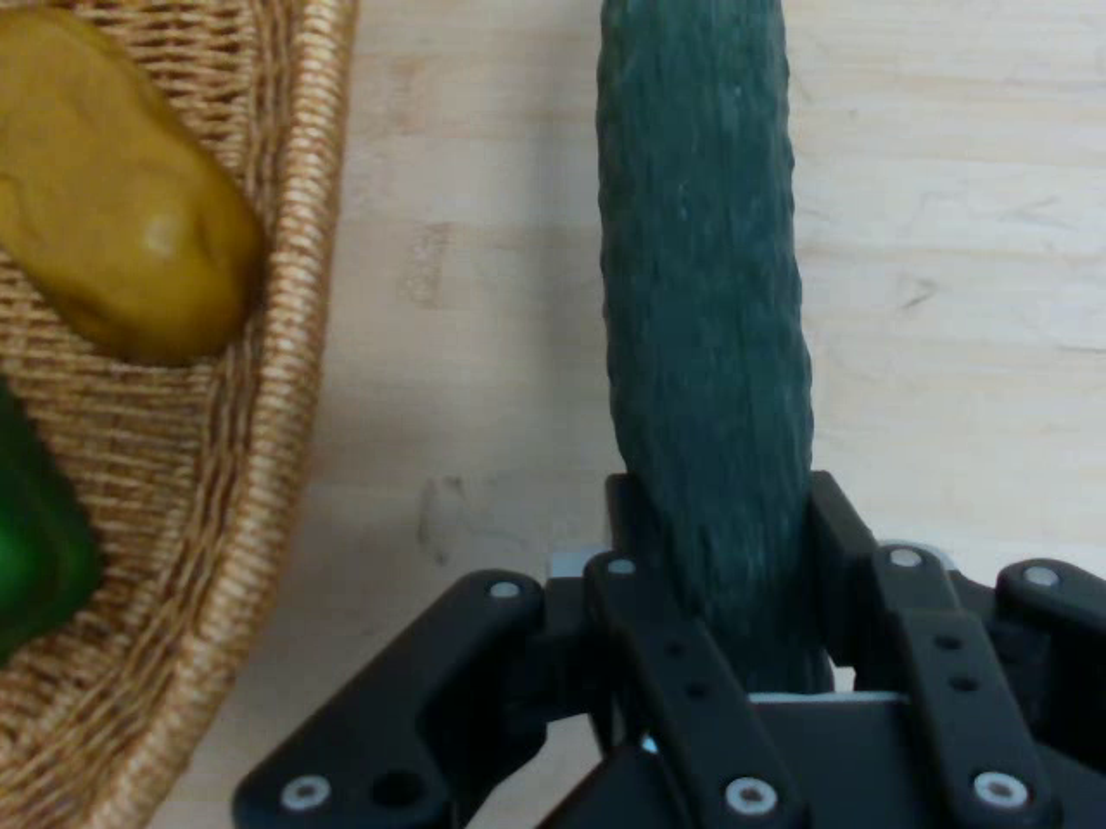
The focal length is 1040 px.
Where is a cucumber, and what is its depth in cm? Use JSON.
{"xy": [707, 330], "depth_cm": 17.8}
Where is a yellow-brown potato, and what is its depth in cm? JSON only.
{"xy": [121, 192], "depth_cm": 21.7}
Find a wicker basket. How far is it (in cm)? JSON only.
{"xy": [261, 449], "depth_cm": 18.9}
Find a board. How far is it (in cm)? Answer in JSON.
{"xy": [968, 259], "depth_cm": 26.8}
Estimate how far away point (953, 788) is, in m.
0.094
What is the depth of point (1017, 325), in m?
0.264
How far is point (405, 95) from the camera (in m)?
0.289
